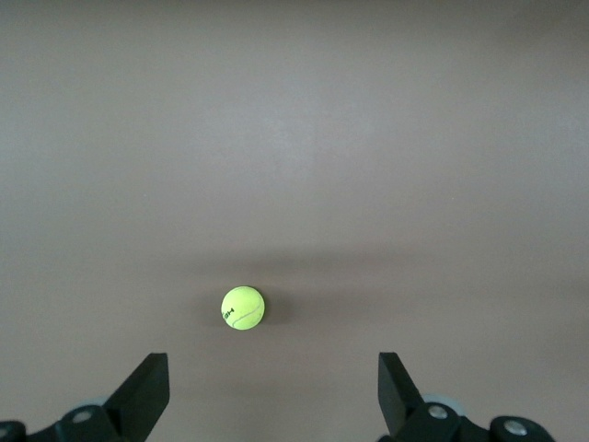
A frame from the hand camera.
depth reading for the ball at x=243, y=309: 21.1in
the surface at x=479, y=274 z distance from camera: 23.2in
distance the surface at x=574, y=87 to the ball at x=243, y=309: 24.4in
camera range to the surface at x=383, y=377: 5.5in
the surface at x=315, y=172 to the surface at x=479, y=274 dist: 12.6in
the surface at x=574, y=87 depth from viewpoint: 21.8in
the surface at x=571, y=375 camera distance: 24.0in
